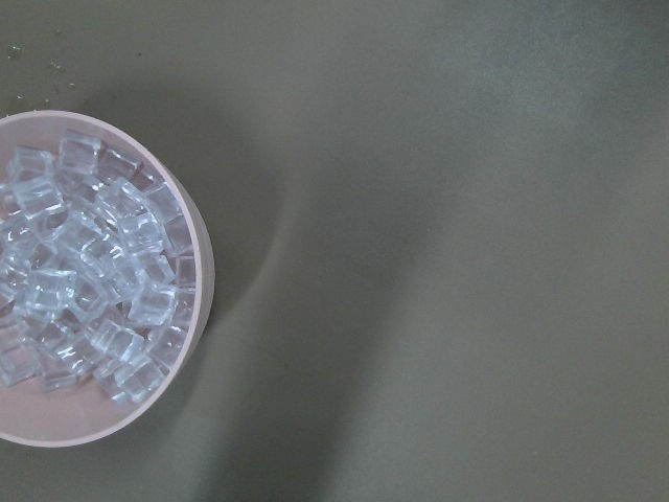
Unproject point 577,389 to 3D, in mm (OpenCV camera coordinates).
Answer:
(166, 97, 333)

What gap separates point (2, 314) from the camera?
0.331 meters

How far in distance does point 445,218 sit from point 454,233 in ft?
0.042

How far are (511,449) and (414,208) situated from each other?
18.2 cm

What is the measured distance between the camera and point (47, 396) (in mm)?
330

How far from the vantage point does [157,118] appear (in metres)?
0.378

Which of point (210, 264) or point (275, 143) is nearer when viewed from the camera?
point (210, 264)

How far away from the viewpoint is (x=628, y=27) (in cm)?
33.0

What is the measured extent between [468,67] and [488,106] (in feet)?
0.103

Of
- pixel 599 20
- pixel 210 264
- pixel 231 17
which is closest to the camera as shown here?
pixel 210 264

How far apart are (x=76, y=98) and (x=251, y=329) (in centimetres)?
23.3

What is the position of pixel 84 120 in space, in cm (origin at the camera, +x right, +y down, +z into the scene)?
(-14.8, -7.6, 28.5)

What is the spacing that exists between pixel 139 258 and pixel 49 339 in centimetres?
8.7

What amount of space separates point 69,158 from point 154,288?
0.102m

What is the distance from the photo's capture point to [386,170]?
13.86 inches

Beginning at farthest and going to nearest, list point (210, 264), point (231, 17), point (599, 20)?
point (231, 17)
point (599, 20)
point (210, 264)

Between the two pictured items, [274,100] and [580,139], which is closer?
[580,139]

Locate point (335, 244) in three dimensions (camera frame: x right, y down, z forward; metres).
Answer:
(-0.001, -0.004, 0.357)

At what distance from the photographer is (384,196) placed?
352mm

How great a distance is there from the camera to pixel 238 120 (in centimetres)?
36.8

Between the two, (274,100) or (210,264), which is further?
(274,100)

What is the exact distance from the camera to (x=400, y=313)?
35.0 cm

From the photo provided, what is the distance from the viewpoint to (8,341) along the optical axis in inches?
12.95
